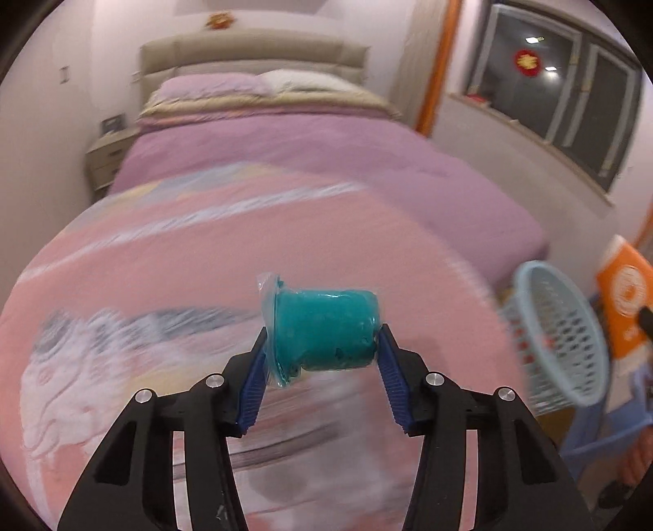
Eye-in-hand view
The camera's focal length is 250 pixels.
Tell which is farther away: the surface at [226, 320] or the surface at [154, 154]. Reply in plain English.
Of the surface at [226, 320] and the surface at [154, 154], the more remote from the camera is the surface at [154, 154].
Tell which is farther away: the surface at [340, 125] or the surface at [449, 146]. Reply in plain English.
Of the surface at [340, 125] and the surface at [449, 146], the more remote from the camera is the surface at [449, 146].
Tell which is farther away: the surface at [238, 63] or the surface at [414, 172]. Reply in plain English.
Of the surface at [238, 63] and the surface at [414, 172], the more remote from the camera is the surface at [238, 63].
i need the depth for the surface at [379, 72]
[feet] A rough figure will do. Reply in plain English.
The distance between the lens and the surface at [379, 72] is 6 ft.
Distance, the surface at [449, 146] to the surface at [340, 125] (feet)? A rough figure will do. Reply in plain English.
A string stretched from the surface at [449, 146] to the surface at [340, 125] would measure 4 ft.
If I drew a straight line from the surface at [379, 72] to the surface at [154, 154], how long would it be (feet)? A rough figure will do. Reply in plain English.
The straight-line distance between the surface at [379, 72] and the surface at [154, 154] is 8 ft.
